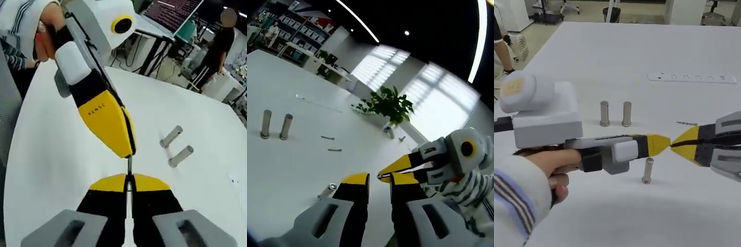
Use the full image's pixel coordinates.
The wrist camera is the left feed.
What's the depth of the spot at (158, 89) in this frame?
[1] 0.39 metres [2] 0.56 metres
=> 2
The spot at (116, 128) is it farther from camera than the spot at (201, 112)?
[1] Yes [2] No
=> 2
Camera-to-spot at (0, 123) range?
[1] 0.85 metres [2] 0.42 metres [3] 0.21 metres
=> 3
